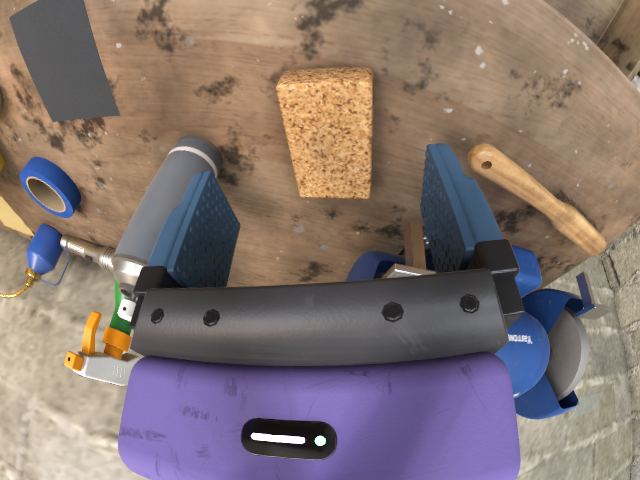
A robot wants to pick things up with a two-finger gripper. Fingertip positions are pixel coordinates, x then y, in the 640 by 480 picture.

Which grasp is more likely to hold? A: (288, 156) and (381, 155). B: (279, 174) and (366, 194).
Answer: A

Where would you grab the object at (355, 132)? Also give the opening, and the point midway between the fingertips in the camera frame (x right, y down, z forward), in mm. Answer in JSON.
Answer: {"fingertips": [[280, 133], [386, 132]], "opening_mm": 84, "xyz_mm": [10, -85, 222]}

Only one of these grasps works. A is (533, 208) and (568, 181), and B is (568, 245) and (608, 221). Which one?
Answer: A

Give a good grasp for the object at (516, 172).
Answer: [[528, 213], [576, 178]]

